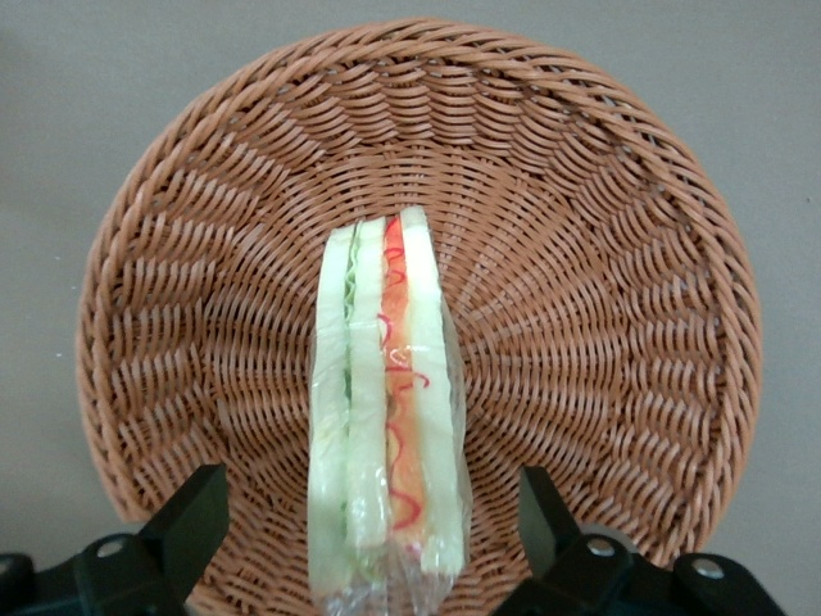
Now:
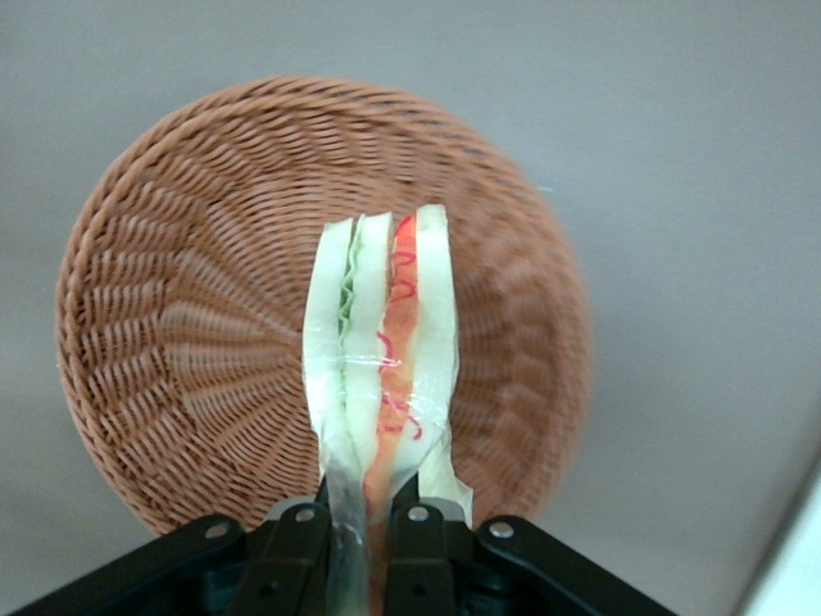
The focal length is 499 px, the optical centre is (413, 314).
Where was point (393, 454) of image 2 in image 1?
moved
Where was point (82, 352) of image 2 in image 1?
[110, 338]
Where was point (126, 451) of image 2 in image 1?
[145, 471]
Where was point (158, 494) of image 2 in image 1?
hidden
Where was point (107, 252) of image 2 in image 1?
[162, 214]
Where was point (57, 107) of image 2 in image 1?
[111, 40]
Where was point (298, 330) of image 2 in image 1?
hidden
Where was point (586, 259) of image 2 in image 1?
hidden
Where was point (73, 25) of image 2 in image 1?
out of view
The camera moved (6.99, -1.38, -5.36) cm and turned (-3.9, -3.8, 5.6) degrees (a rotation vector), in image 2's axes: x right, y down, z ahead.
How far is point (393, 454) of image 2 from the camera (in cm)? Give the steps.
In image 1: it moved, so can't triangulate
Estimated depth ≈ 13.6 cm
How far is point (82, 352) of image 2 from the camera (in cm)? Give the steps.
In image 1: (110, 338)
Lens distortion: small
Without the rotation = (110, 338) rotated by (3.9, 3.8, -5.6) degrees = (156, 331)
Parallax in x = 156 − 82 = 74 px
Pixels from centre = 156 − 413 = -257 px
Depth = (focal length × move right − pixels from centre × move ahead) / parallax = (499 × 6.99 − (-257) × (-5.36)) / 74 = (3488.01 − 1377.52) / 74 = 2110.49 / 74 = 28.5 cm
